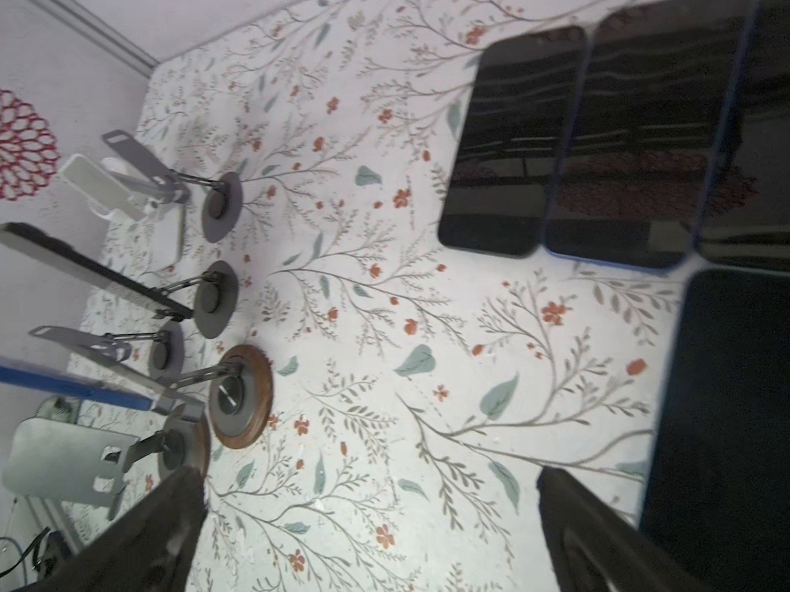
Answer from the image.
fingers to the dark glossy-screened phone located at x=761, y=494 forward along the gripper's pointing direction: 3.8 centimetres
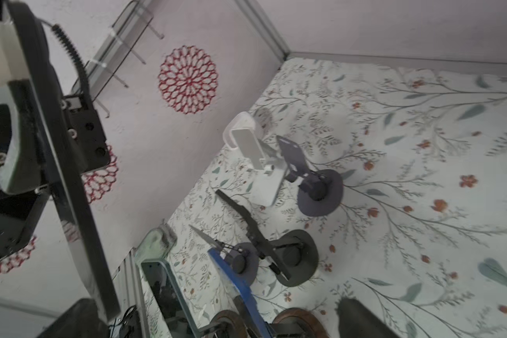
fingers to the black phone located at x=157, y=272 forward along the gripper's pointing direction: 21.3 centimetres
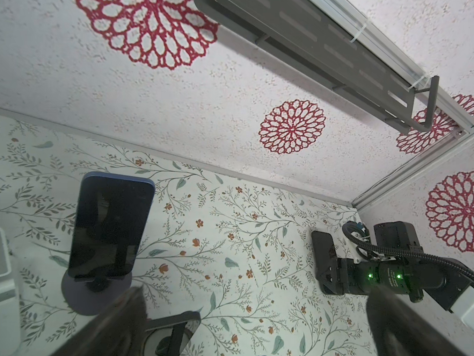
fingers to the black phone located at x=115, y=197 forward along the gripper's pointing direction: 15.2 centimetres
